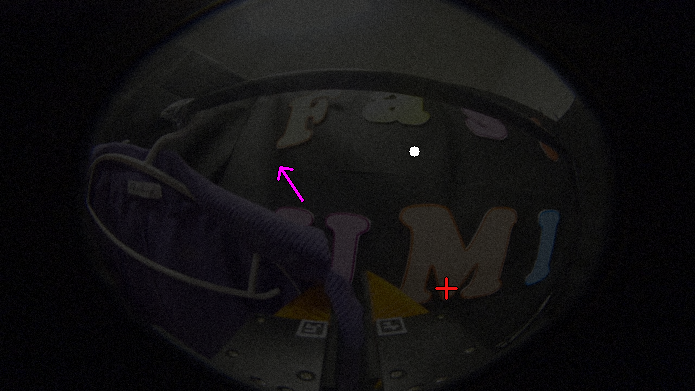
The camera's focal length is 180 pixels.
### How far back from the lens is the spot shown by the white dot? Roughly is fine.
42 centimeters

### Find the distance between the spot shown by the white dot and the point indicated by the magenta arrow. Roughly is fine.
40 centimeters

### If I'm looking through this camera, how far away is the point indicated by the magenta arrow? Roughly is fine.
51 centimeters

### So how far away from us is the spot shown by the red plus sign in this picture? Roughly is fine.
30 centimeters

